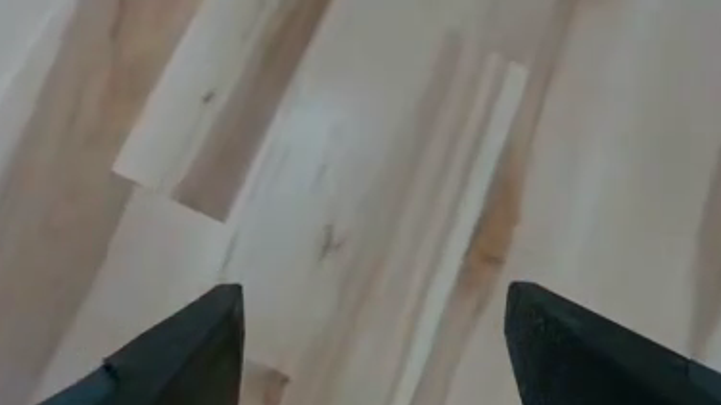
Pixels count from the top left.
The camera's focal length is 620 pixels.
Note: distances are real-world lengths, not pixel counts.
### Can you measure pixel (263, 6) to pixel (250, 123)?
That's roughly 0.047 metres.

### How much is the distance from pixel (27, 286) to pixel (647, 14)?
Estimated: 0.276 metres.

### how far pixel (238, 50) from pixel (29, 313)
Approximately 0.117 metres.

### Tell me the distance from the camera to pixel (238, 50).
Looks like 0.231 metres.

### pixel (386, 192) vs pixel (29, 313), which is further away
Pixel (386, 192).

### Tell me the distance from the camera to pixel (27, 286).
Looks like 0.197 metres.

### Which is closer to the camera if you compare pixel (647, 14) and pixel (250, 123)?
That would be pixel (250, 123).

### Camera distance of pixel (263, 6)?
0.237 metres or so.

